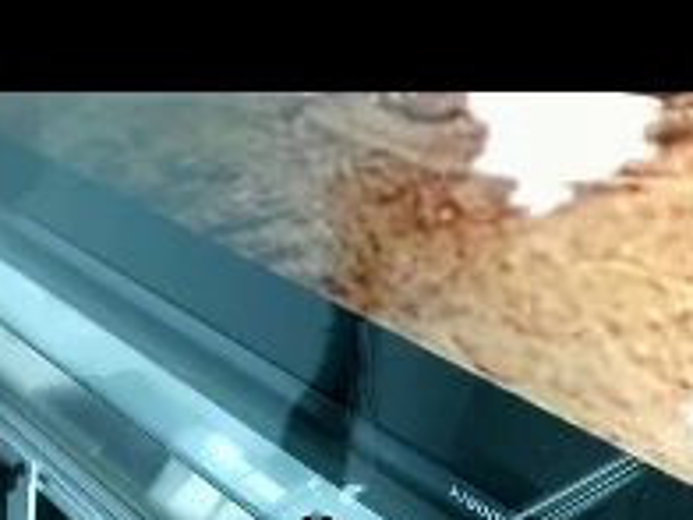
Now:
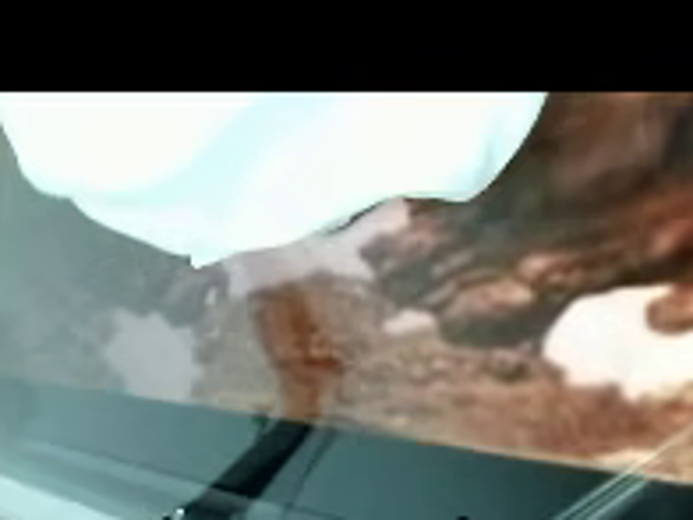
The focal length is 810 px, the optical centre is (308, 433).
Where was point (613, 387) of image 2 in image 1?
out of view
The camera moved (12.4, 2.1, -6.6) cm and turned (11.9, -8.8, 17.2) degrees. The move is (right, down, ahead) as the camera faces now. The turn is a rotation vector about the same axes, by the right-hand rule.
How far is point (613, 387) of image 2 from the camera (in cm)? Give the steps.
Same point in image 1: out of view, so can't triangulate
Depth ≈ 25.0 cm
